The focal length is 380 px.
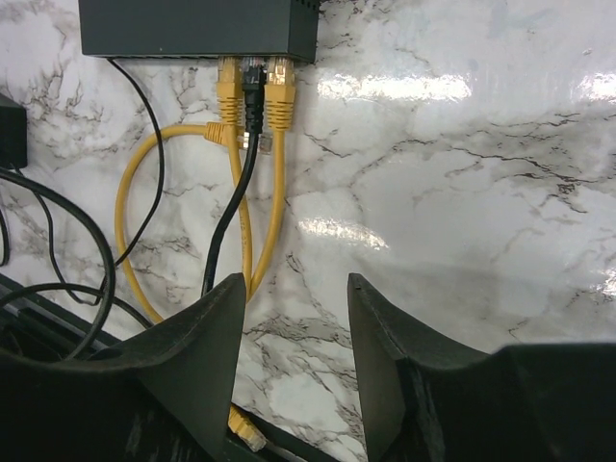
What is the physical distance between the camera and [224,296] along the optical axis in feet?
0.382

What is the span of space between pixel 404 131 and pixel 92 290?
0.300 metres

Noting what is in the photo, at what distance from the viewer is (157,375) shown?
2.57 inches

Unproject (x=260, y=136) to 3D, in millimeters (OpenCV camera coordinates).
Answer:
(-28, -55, 213)

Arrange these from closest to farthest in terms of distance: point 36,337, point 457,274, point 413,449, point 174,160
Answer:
point 413,449, point 457,274, point 174,160, point 36,337

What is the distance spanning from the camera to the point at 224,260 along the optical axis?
25.0 cm

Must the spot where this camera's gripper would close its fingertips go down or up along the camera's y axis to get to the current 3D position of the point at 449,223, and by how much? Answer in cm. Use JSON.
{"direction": "up", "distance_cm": 2.4}

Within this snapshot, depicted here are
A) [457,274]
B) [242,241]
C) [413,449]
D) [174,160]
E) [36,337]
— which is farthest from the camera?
[36,337]

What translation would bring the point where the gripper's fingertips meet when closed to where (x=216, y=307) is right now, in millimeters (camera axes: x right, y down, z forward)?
(-21, 1, -43)

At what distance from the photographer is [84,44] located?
9.27 inches

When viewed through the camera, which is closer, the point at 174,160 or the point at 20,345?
the point at 174,160

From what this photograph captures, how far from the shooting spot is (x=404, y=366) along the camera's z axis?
0.200 feet

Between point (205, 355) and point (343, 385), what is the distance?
149 mm

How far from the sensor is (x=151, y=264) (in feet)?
0.954

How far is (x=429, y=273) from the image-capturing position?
182 millimetres

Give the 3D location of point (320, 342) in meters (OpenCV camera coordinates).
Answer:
(0.006, 0.065, 0.224)

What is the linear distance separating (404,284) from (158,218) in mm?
183

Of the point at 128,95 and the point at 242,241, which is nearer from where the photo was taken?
the point at 242,241

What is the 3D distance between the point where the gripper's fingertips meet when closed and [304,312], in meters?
0.081

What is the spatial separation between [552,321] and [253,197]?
16.3cm

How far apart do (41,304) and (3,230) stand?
0.299 feet

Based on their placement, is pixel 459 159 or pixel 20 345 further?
pixel 20 345

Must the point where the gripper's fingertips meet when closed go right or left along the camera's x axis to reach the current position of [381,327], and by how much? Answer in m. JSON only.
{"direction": "right", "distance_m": 0.023}

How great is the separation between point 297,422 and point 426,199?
0.170 m

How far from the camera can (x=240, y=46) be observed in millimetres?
178

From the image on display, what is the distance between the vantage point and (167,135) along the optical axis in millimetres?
247

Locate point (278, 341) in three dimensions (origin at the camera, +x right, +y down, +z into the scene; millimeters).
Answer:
(-20, 69, 241)
